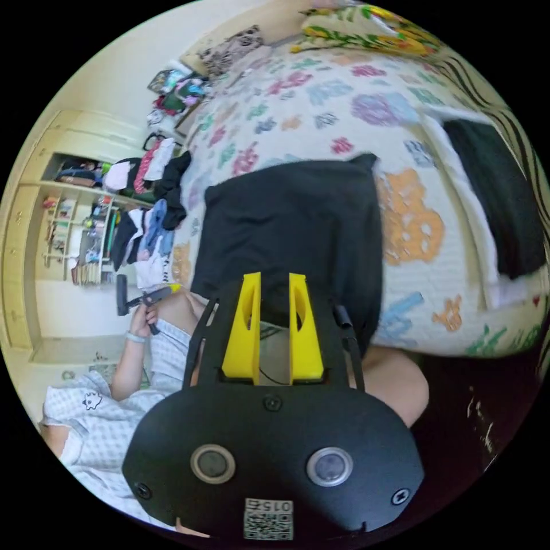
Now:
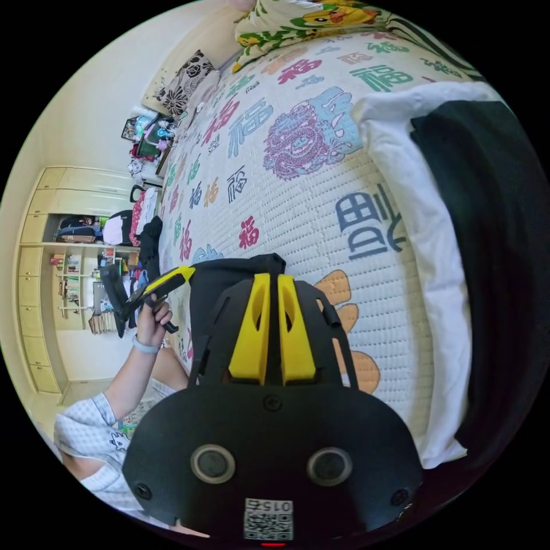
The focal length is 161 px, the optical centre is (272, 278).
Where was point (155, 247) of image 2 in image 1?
[178, 180]
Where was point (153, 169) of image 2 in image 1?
[171, 123]
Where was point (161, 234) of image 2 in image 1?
[188, 168]
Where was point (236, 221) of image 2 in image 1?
[327, 139]
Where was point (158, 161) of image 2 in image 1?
[180, 115]
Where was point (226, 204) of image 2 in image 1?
[313, 129]
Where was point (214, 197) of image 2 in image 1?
[296, 125]
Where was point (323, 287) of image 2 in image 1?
[404, 175]
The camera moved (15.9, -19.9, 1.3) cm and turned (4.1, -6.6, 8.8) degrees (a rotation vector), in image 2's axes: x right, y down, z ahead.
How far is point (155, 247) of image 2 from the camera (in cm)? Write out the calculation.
Same point in image 1: (178, 180)
Lens distortion: too large to triangulate
Estimated depth ~ 69.5 cm
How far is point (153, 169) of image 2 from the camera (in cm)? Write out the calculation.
Same point in image 1: (171, 123)
Lens distortion: too large to triangulate
Estimated depth ~ 133.2 cm
